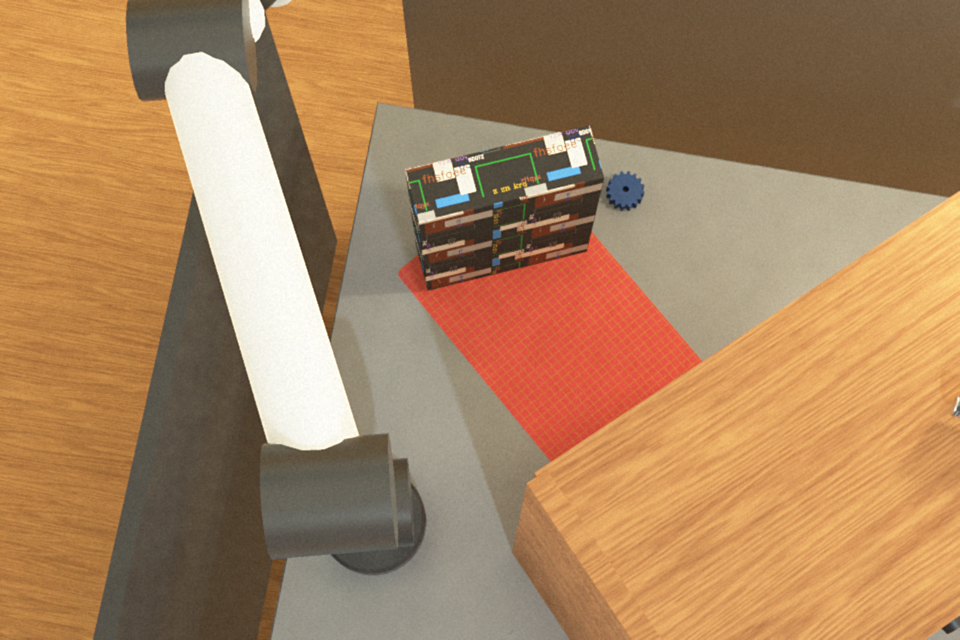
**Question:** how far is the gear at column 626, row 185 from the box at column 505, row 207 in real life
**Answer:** Roughly 0.30 meters.

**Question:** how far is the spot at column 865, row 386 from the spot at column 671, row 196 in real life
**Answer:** Roughly 0.70 meters.

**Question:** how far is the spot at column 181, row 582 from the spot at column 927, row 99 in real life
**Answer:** Roughly 1.10 meters.

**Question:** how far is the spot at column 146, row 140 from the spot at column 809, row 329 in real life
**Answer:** Roughly 1.64 meters.

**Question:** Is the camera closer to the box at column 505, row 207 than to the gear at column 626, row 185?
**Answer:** Yes.

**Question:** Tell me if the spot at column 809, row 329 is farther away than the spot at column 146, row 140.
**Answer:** No.

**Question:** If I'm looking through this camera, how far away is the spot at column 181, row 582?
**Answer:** Roughly 1.82 meters.

